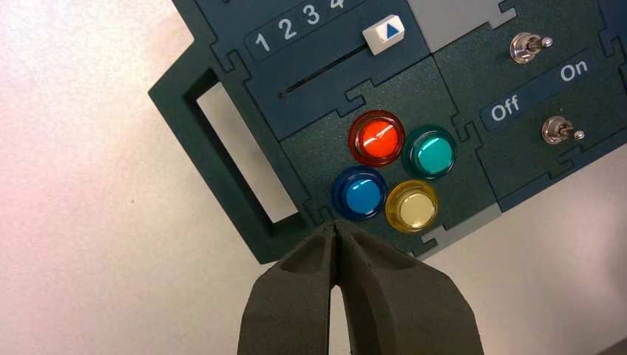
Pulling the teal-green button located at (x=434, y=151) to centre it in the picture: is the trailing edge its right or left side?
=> right
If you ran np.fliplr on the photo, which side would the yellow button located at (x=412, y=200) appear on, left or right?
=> left
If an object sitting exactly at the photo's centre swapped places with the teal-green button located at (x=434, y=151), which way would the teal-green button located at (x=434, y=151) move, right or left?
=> left
